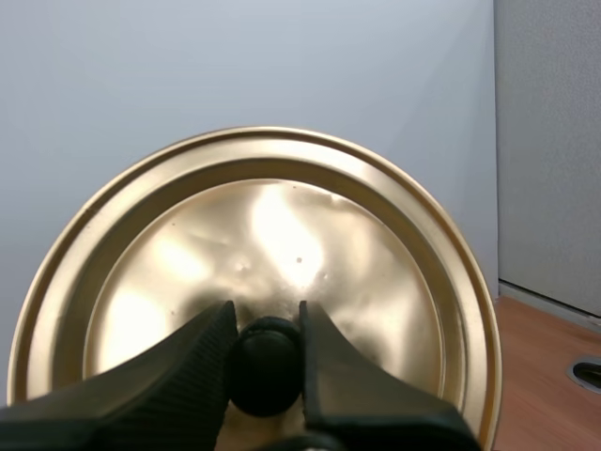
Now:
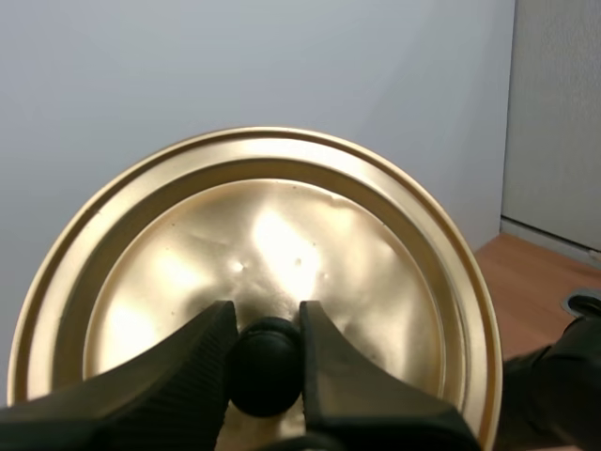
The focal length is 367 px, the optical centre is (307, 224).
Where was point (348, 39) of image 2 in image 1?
[346, 120]
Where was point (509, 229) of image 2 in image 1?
[508, 293]
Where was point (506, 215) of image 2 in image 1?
[504, 278]
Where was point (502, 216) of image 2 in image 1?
[500, 279]
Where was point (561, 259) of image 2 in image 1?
[561, 324]
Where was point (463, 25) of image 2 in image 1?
[451, 106]
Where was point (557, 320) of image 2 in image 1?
[562, 390]
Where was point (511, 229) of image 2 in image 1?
[510, 293]
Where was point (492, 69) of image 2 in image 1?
[481, 142]
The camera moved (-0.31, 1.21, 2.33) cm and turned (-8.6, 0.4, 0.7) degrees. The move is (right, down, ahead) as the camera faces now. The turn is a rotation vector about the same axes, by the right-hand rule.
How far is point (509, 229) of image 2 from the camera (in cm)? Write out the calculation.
Same point in image 1: (508, 293)
Lens distortion: small
Without the rotation = (508, 293) rotated by (8.6, -0.4, -0.7) degrees = (502, 235)
Parallax in x = 502 - 509 = -7 px, too small to triangulate
Estimated depth ≈ 81.5 cm
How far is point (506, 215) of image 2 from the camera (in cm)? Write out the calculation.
Same point in image 1: (504, 278)
Lens distortion: small
Without the rotation = (504, 278) rotated by (8.6, -0.4, -0.7) degrees = (499, 220)
Parallax in x = 499 - 506 = -7 px, too small to triangulate
Estimated depth ≈ 80.5 cm
